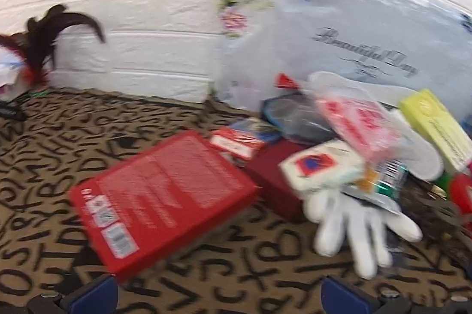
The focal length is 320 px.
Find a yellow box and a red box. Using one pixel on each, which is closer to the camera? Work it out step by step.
Yellow box: at (438, 128), depth ≈ 33.5 cm
Red box: at (159, 197), depth ≈ 25.5 cm
Comparison: 25.5 < 33.5
Answer: red box
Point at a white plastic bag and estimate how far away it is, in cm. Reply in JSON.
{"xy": [351, 42], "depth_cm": 40.6}
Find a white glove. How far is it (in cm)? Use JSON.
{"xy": [360, 226], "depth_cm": 27.6}
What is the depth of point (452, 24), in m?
0.33
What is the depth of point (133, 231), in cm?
23.5
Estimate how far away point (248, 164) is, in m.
0.32
